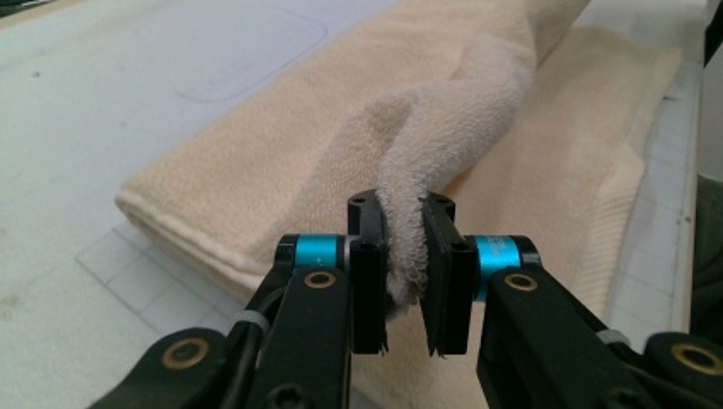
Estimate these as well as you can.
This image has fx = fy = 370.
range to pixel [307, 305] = 6 cm
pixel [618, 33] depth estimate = 33 cm
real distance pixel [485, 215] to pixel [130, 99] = 24 cm
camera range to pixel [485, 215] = 18 cm
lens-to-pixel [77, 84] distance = 26 cm
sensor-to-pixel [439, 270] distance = 8 cm
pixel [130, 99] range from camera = 25 cm
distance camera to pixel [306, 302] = 6 cm
